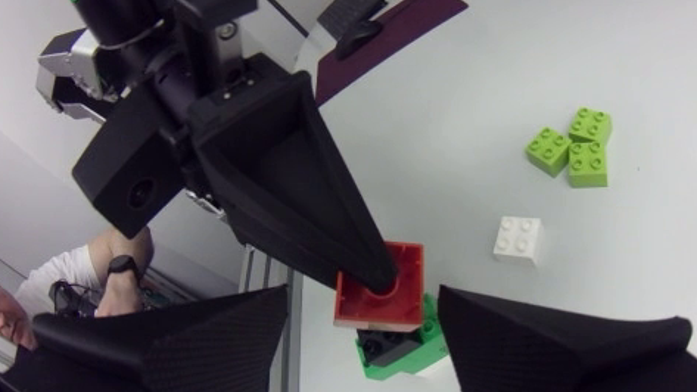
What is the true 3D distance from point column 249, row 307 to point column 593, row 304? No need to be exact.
Around 21 cm, point to point.
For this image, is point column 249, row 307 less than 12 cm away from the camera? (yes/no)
Yes.
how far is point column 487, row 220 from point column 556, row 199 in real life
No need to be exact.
Close to 6 cm.
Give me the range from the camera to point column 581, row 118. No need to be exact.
I'd estimate 23 cm.
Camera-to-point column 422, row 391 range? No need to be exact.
Approximately 22 cm.
